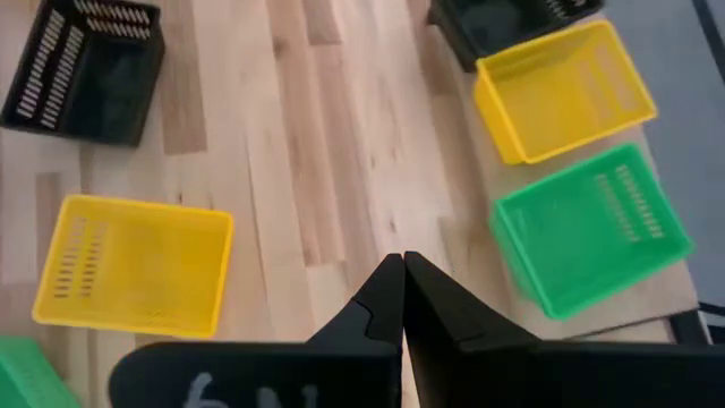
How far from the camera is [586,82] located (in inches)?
16.22

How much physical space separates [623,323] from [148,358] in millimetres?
458

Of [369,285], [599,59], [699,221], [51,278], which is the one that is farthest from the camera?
[699,221]

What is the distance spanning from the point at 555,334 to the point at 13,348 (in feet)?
1.695

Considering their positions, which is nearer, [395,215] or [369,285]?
[369,285]

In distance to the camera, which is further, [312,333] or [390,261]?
[312,333]

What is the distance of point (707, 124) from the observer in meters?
1.480

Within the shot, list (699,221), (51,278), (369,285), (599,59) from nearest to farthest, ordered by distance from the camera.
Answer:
1. (369,285)
2. (51,278)
3. (599,59)
4. (699,221)

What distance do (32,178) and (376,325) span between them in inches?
19.12

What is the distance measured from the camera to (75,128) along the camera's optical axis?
15.69 inches

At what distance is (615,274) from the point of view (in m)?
0.354

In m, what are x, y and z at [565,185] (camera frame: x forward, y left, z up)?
(0.394, -0.214, 0.022)

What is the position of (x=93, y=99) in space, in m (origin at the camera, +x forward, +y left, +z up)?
(0.407, 0.308, 0.120)

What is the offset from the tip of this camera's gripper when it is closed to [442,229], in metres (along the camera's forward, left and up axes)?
(0.310, -0.075, -0.009)

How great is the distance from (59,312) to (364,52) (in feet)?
1.354

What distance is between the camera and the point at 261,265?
0.392 meters

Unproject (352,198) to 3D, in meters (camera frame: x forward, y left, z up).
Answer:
(0.416, 0.017, 0.008)

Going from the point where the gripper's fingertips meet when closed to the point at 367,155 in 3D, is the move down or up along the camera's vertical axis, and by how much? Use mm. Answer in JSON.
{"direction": "up", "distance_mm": 76}

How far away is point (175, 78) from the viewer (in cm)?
42.2

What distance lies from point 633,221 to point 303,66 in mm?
399

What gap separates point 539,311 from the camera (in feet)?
1.336

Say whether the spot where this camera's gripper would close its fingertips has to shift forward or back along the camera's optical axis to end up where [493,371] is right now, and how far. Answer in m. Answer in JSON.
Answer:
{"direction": "back", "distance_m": 0.063}

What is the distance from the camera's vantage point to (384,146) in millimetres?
431

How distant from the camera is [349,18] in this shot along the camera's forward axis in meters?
0.459

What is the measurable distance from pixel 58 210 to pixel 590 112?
593mm

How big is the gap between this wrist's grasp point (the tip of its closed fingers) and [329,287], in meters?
0.299
